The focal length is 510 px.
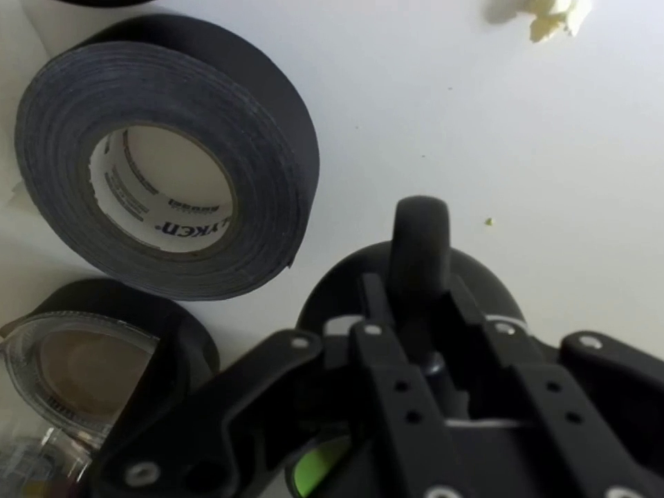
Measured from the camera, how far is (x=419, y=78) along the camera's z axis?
9.72 inches

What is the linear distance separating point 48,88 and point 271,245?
0.126 m

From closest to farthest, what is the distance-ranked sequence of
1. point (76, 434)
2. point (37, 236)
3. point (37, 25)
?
point (37, 25), point (37, 236), point (76, 434)

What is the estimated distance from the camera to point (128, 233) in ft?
0.906

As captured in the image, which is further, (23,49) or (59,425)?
(59,425)

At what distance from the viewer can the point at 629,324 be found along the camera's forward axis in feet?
1.071

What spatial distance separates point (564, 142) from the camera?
0.845 feet

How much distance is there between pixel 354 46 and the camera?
24.2 cm

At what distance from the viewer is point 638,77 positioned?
0.771ft

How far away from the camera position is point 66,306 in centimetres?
32.7

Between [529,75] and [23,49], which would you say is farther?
[23,49]

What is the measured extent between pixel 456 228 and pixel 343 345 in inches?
7.34

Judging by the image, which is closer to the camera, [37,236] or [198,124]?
[198,124]

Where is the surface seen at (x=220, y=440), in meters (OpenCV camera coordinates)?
(-0.020, 0.033, 0.088)

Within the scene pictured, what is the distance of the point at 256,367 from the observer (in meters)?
0.108

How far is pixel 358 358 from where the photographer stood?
0.113 meters

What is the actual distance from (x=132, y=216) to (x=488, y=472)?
0.250 metres

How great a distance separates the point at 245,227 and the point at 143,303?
133 mm

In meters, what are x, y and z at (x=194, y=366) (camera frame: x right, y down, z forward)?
(-0.086, 0.073, 0.311)

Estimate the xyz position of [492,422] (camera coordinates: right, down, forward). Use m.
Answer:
(0.030, 0.033, 0.097)

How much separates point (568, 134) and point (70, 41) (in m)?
0.256

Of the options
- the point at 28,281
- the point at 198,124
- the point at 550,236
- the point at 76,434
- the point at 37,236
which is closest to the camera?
the point at 198,124

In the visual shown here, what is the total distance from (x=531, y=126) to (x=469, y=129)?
0.095ft
